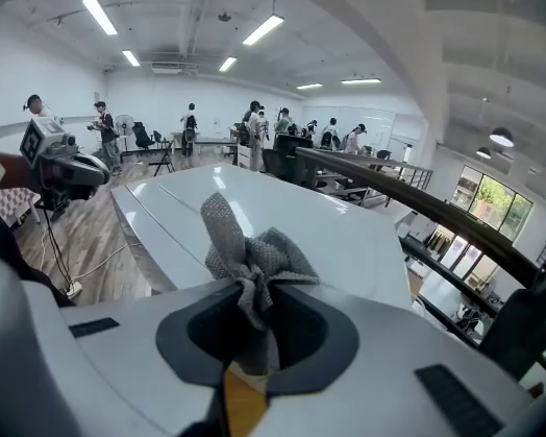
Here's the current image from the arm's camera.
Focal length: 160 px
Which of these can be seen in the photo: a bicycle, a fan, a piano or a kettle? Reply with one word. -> Fan
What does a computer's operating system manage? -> Its hardware and software resources
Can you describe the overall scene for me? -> This is a wide, curved view of a bright white room with a wood-look floor, strip lights and several people standing in the background. A gripper in the foreground is at a glossy white table, with a bunched piece of fabric at its jaws. A dark railing runs along the right, with large windows beyond it.
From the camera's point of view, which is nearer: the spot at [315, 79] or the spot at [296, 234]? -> spot at [296, 234]
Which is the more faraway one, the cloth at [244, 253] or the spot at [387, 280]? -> spot at [387, 280]
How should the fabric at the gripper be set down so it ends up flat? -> Lower it gently onto the table, release it, and then spread its corners outward.
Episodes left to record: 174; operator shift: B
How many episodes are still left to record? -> 174 episodes
